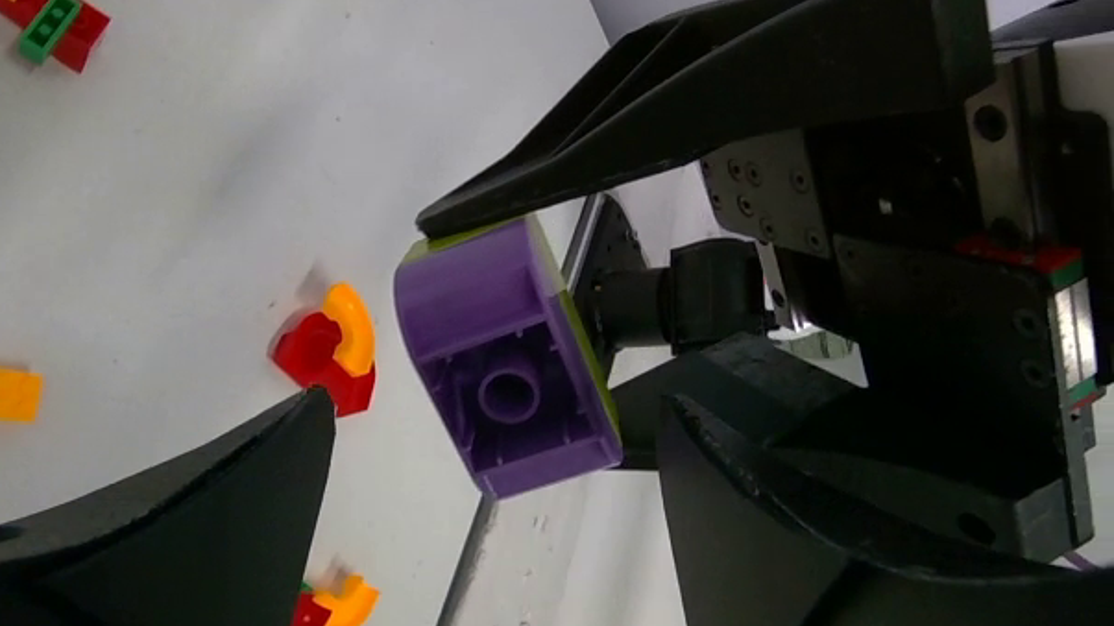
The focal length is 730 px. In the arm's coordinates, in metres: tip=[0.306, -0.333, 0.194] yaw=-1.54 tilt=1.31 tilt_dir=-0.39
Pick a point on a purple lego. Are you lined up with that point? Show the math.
Purple lego: pixel (492, 337)
Going straight down, the gripper lands at: (445, 406)
Offset right in the image ≈ -0.001 m
Offset up in the image ≈ 0.014 m
Image right, in the arm's axes = (cos(yaw), sin(yaw)) = (cos(-1.54), sin(-1.54)) = (0.031, -1.000)
Image up, in the arm's axes = (-sin(yaw), cos(yaw)) = (1.000, 0.031)
Move = offset right * image right + offset up * image up = -0.001 * (0.031, -1.000) + 0.014 * (1.000, 0.031) = (0.014, 0.001) m
Goal = tip + move = (0.306, -0.333) + (0.014, 0.001) = (0.320, -0.332) m
Length of the move = sqrt(0.014^2 + 0.001^2) = 0.014 m
Lined up (within 0.02 m)? 0.014 < 0.02, so yes
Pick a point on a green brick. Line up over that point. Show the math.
Green brick: pixel (39, 37)
Going straight down, the gripper lands at: (445, 406)
Offset right in the image ≈ -0.033 m
Offset up in the image ≈ 0.122 m
Image right, in the arm's axes = (cos(yaw), sin(yaw)) = (cos(-1.54), sin(-1.54)) = (0.031, -1.000)
Image up, in the arm's axes = (-sin(yaw), cos(yaw)) = (1.000, 0.031)
Move = offset right * image right + offset up * image up = -0.033 * (0.031, -1.000) + 0.122 * (1.000, 0.031) = (0.121, 0.037) m
Goal = tip + move = (0.306, -0.333) + (0.121, 0.037) = (0.427, -0.296) m
Length of the move = sqrt(0.121^2 + 0.037^2) = 0.127 m
Lined up already (within 0.02 m)? 0.127 >= 0.02, so no
